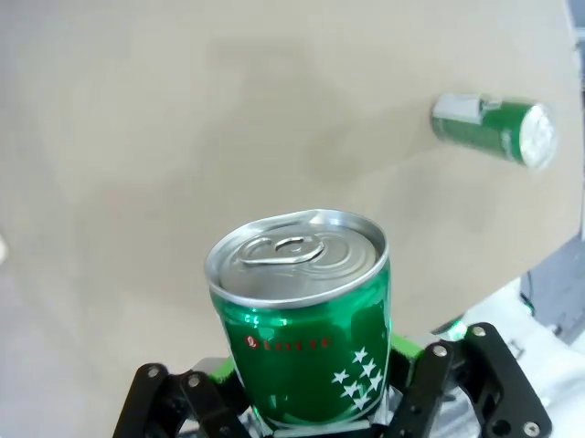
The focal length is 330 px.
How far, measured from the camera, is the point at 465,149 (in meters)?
0.341

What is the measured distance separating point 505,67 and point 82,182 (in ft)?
1.587

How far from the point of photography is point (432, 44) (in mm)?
289

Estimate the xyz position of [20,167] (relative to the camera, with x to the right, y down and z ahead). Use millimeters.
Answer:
(-273, -58, 248)

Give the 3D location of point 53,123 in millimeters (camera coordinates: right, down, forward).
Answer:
(-225, -95, 244)

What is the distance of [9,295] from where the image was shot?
0.944 feet

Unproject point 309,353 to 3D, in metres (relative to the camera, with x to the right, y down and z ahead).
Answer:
(0.004, 0.034, 0.084)

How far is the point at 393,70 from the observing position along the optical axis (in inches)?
11.53

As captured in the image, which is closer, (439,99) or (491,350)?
(491,350)

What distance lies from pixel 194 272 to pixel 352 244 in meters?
0.261

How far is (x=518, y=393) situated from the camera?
0.069 m

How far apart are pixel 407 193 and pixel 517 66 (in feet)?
0.761

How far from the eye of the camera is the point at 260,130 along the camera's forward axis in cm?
29.1

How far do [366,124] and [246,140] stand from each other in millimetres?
117

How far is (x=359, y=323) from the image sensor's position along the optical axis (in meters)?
0.086

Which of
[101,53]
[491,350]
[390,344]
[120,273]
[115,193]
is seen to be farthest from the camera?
[120,273]

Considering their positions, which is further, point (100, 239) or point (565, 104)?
point (565, 104)

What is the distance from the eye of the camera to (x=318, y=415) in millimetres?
92

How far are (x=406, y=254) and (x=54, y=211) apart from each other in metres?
0.388

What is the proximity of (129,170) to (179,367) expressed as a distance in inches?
9.54

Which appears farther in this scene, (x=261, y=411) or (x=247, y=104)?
(x=247, y=104)

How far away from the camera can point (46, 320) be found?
0.309m

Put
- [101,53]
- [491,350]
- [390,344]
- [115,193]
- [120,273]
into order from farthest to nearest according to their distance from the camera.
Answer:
[120,273], [115,193], [101,53], [390,344], [491,350]
